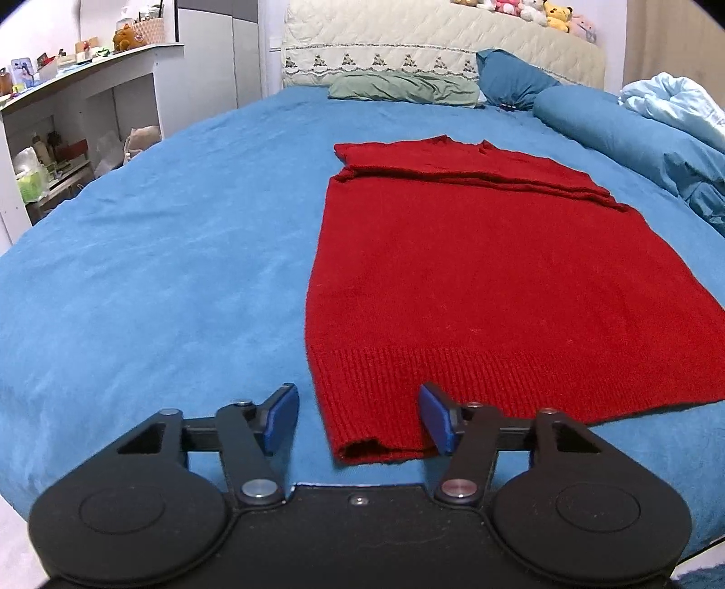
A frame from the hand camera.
**Question:** How far does the thicker ribbed hem at pixel (453, 376) lie from the point of view of this shot, in cm?
**Answer:** 15.4 cm

**Question:** Need to know the nearer one: the spot at (499, 184) or the spot at (147, 254).
**Answer:** the spot at (147, 254)

**Question:** closest to cam between the spot at (583, 390) and the spot at (419, 231)?
**Answer:** the spot at (583, 390)

**Question:** Where in the image can you see the bed?
**Answer:** (158, 271)

